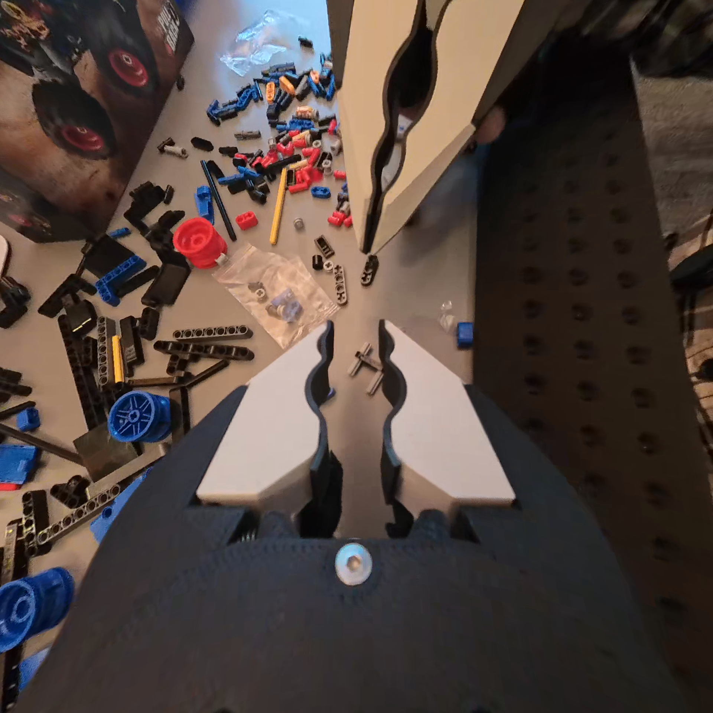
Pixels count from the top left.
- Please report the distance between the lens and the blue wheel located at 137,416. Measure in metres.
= 0.181
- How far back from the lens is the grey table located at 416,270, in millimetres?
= 205
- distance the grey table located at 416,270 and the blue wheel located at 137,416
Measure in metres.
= 0.200
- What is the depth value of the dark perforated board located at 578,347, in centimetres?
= 15.5
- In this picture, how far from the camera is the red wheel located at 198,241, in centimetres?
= 22.4
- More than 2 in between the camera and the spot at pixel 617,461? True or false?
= true
